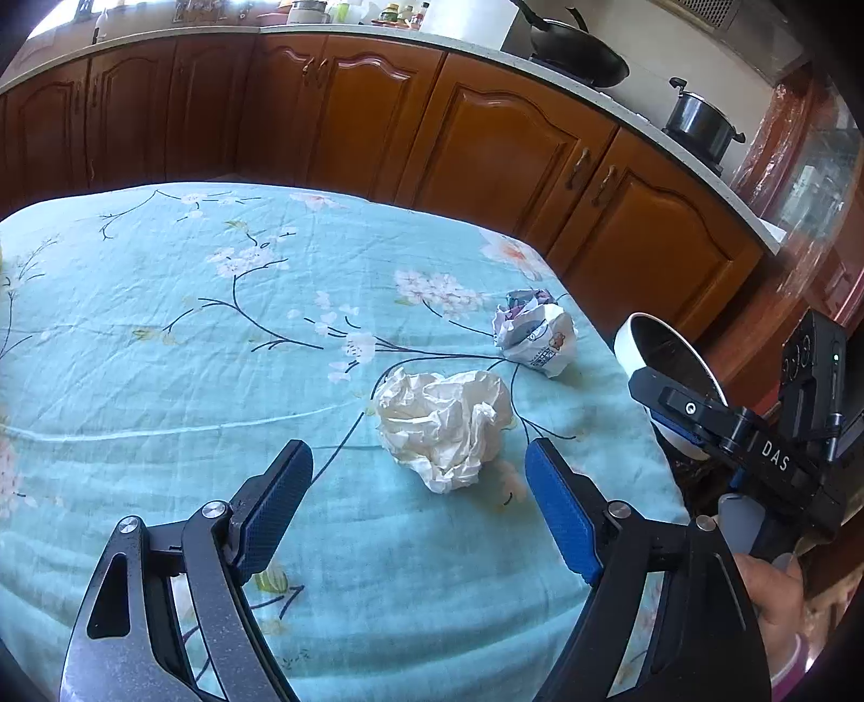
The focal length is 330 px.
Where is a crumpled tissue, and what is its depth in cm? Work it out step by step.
Pixel: (446, 424)
Edges: (378, 428), (500, 433)
Size in the image = √((500 − 378)² + (433 − 428)²) = 122 px
Physical size ≈ 5.4 cm
Distance = focal length × physical size / size in the image = 330 × 5.4 / 122 = 14.6 cm
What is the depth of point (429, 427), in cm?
13.8
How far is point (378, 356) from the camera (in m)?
0.205
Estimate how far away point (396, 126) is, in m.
0.771
